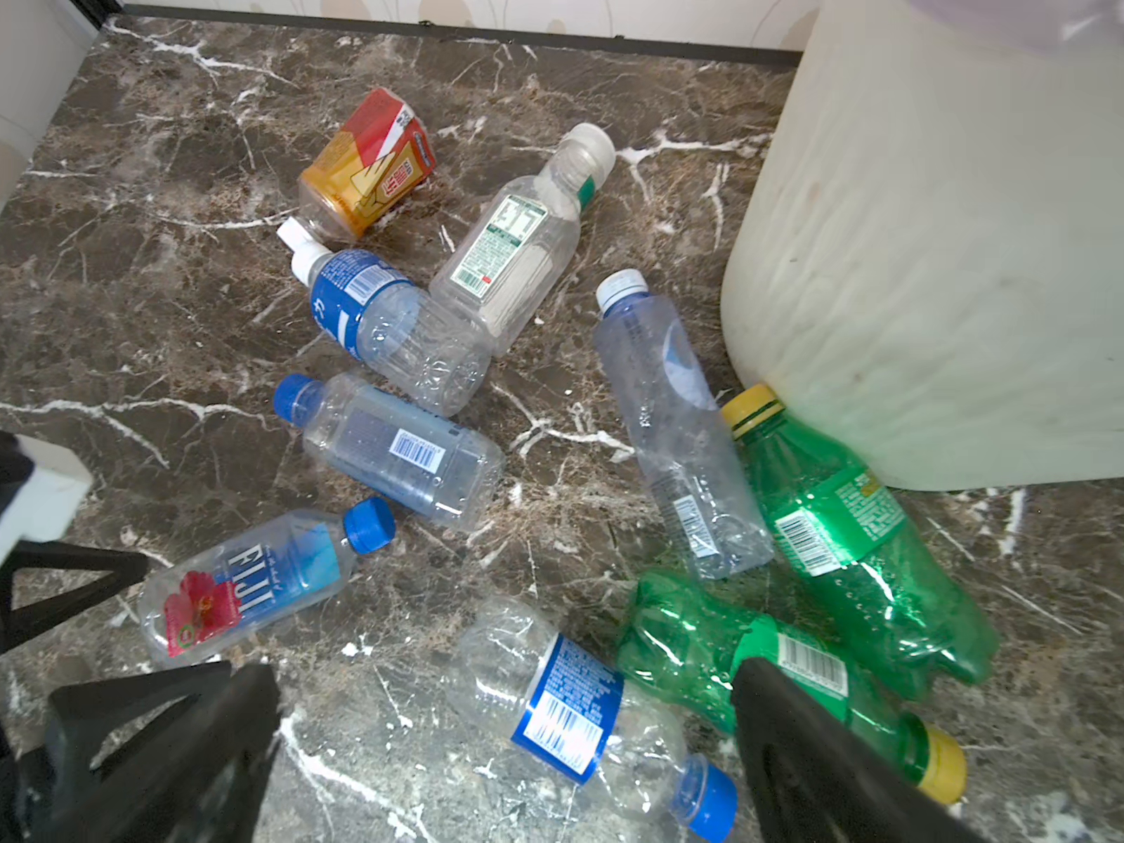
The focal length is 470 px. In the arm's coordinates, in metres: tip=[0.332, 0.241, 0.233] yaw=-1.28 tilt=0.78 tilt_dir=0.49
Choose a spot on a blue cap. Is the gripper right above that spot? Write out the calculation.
Blue cap: pixel (704, 806)
Going straight down, the gripper lands at: (566, 605)
Error right in the picture ≈ 0.067 m
Error up in the picture ≈ -0.085 m
Picture right, in the arm's axes = (cos(yaw), sin(yaw)) = (cos(-1.28), sin(-1.28)) = (0.287, -0.958)
Picture up, in the arm's axes = (-sin(yaw), cos(yaw)) = (0.958, 0.287)
Move = error right × picture right + error up × picture up = 0.067 × (0.287, -0.958) + (-0.085) × (0.958, 0.287) = (-0.062, -0.089) m
New position = tip + move = (0.332, 0.241) + (-0.062, -0.089) = (0.270, 0.152) m
Length of the move = √((-0.062)² + (-0.089)²) = 0.108 m
Lined up (within 0.02 m)? 0.108 ≥ 0.02, so no
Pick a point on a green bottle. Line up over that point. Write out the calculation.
Green bottle: pixel (910, 622)
Going straight down, the gripper lands at: (566, 605)
Error right in the picture ≈ 0.167 m
Error up in the picture ≈ -0.003 m
Picture right, in the arm's axes = (cos(yaw), sin(yaw)) = (cos(-1.28), sin(-1.28)) = (0.287, -0.958)
Picture up, in the arm's axes = (-sin(yaw), cos(yaw)) = (0.958, 0.287)
Move = error right × picture right + error up × picture up = 0.167 × (0.287, -0.958) + (-0.003) × (0.958, 0.287) = (0.045, -0.161) m
New position = tip + move = (0.332, 0.241) + (0.045, -0.161) = (0.377, 0.080) m
Length of the move = √(0.045² + (-0.161)²) = 0.167 m
Lined up already (within 0.02 m)? 0.167 ≥ 0.02, so no
